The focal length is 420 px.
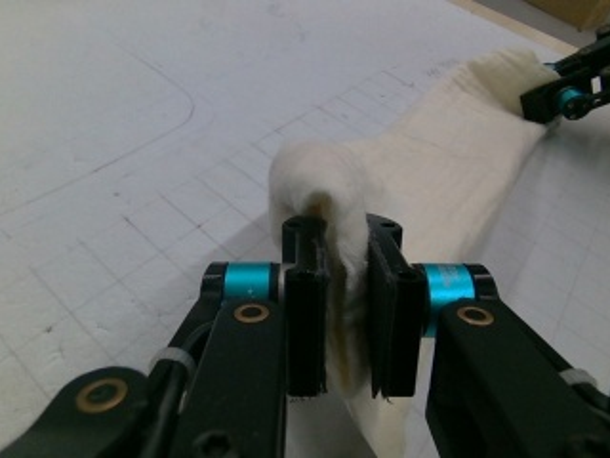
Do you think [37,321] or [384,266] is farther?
[37,321]

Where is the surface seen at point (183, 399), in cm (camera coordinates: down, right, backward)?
(2.7, -1.9, -6.4)

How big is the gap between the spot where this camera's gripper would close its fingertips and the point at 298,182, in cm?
2.5

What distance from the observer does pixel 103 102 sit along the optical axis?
0.222 m

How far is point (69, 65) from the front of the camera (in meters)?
0.237

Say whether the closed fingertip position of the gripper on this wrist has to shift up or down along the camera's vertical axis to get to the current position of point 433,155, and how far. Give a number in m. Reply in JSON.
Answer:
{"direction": "up", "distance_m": 0.049}

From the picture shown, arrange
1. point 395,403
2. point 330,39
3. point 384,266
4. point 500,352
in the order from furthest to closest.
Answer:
point 330,39, point 395,403, point 384,266, point 500,352

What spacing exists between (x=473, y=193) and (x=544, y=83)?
115 mm

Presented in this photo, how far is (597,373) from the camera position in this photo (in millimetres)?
170

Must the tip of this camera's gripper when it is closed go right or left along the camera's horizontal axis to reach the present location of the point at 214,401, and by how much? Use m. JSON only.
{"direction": "left", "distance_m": 0.020}

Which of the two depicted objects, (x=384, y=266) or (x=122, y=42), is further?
(x=122, y=42)

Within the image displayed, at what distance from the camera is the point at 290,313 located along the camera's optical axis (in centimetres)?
8.1

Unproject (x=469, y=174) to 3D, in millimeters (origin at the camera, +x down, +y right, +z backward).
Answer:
(-30, 91, -229)

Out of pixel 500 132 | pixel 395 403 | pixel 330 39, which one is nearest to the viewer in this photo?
pixel 395 403

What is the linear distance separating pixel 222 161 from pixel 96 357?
0.109 m

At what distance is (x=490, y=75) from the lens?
280 millimetres

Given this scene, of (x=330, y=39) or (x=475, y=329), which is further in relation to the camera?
(x=330, y=39)

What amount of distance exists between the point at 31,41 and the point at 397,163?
230 mm

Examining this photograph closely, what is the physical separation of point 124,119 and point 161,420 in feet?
0.632

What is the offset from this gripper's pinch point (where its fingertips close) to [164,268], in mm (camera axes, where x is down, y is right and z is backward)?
(8, -63, -49)

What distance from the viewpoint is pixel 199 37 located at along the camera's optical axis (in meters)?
0.285

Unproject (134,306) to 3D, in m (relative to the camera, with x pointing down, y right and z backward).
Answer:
(0.028, -0.063, -0.150)

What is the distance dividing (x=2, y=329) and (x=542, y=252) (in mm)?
234

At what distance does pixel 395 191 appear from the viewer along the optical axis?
0.208 metres

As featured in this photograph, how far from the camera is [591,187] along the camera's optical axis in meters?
0.257

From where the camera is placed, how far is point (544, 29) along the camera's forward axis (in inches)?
93.74
